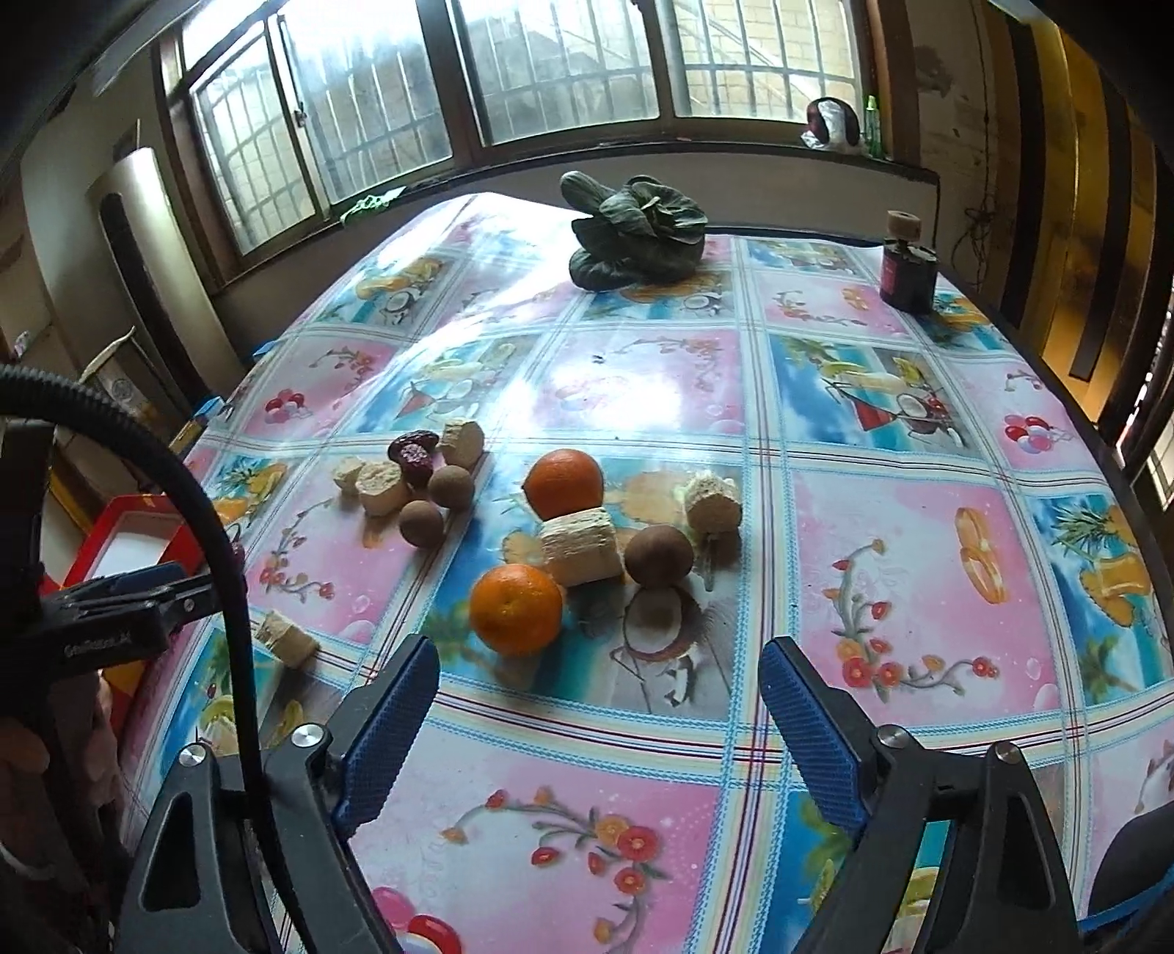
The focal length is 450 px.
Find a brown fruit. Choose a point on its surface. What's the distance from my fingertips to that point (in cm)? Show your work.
Where the fingertips would meet: pixel (594, 646), depth ≈ 12.9 cm
Brown fruit: pixel (658, 558), depth ≈ 16.5 cm
Forward = object depth − fingertip depth = 16.5 − 12.9 = 3.6 cm
Right of the fingertips ≈ 2.4 cm
Down from the fingertips ≈ -2.3 cm
Total distance = √(forward² + right² + down²) = √(3.6² + 2.4² + (-2.3)²) = 4.9 cm
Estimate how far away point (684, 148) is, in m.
0.861
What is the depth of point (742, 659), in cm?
15.0
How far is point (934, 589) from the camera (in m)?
0.148
